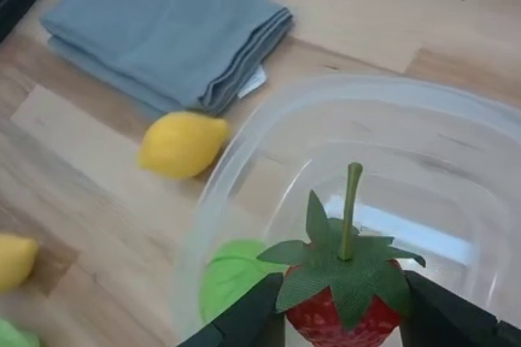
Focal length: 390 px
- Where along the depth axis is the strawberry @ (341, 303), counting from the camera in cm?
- about 9.2 cm
